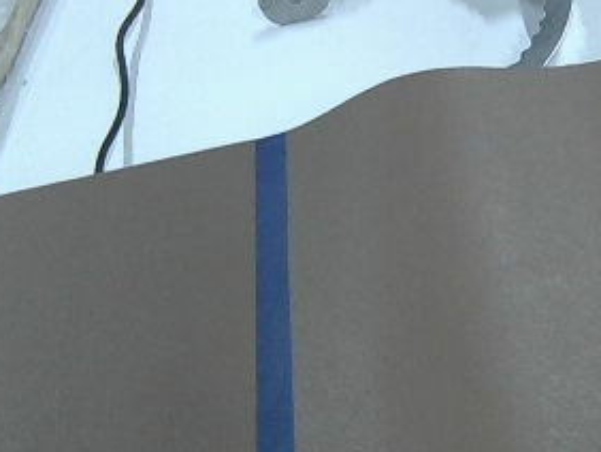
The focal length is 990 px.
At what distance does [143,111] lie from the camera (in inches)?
19.56

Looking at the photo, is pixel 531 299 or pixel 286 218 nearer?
pixel 531 299

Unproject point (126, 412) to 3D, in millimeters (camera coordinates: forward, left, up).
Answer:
(265, 44, -48)

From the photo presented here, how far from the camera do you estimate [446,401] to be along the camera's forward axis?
236 millimetres

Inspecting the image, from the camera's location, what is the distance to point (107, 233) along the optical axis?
1.000ft

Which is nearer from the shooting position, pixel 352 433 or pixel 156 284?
pixel 352 433

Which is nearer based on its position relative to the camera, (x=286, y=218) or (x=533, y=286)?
(x=533, y=286)

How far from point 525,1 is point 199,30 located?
0.550 feet

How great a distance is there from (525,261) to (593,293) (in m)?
0.02

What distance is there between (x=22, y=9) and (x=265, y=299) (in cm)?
35.1

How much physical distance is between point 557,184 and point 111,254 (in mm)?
130

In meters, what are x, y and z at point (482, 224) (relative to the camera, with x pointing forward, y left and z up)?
(0.264, -0.049, 0.000)

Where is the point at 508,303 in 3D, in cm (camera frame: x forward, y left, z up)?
(24.7, -5.2, -2.0)

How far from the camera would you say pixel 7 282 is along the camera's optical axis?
30.5 cm

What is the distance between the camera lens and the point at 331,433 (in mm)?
241

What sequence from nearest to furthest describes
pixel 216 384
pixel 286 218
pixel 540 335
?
1. pixel 540 335
2. pixel 216 384
3. pixel 286 218

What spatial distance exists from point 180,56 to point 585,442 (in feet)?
1.14

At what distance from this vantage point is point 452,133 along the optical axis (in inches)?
11.17

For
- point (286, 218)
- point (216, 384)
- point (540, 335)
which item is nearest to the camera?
point (540, 335)

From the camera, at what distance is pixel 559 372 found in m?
0.23

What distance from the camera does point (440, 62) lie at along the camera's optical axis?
0.46m

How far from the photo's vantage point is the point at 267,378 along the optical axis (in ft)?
0.84
